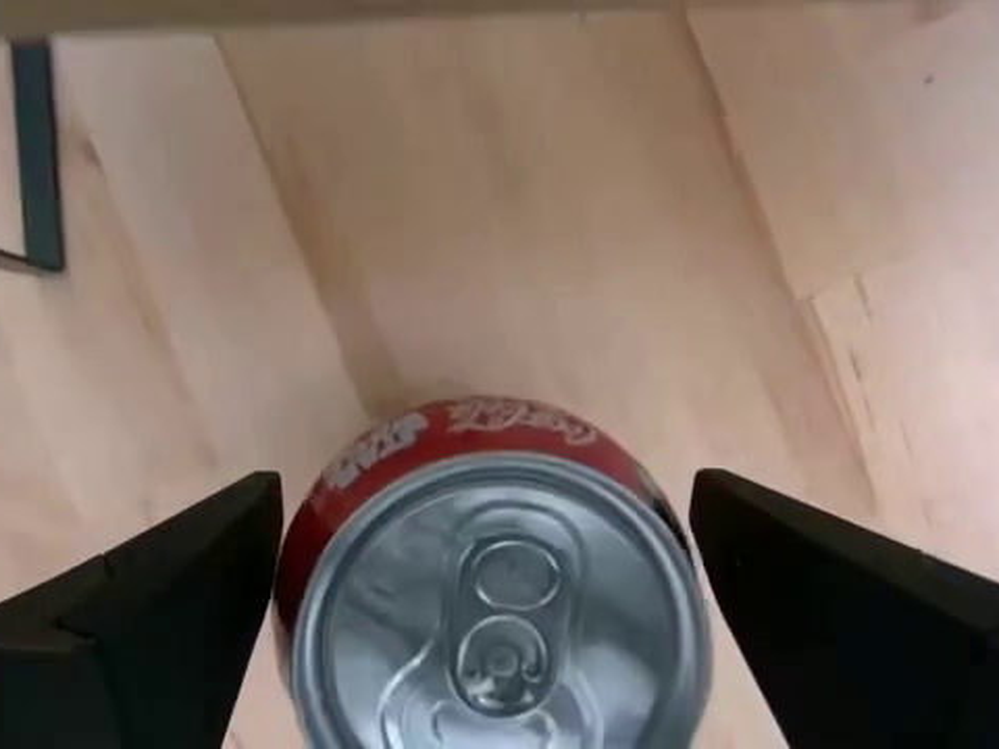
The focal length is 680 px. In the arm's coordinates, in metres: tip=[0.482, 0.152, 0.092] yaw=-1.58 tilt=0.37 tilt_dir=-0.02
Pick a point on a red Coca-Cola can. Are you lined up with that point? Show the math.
Red Coca-Cola can: pixel (490, 610)
Spot straight below the gripper: (498, 491)
Error right in the picture ≈ -0.003 m
Error up in the picture ≈ -0.011 m
Picture right, in the arm's axes = (cos(yaw), sin(yaw)) = (cos(-1.58), sin(-1.58)) = (-0.009, -1.000)
Picture up, in the arm's axes = (-sin(yaw), cos(yaw)) = (1.000, -0.009)
Move = error right × picture right + error up × picture up = -0.003 × (-0.009, -1.000) + (-0.011) × (1.000, -0.009) = (-0.011, 0.003) m
New position = tip + move = (0.482, 0.152) + (-0.011, 0.003) = (0.471, 0.155) m
Length of the move = √((-0.011)² + 0.003²) = 0.011 m
Lined up (within 0.02 m)? 0.011 < 0.02, so yes
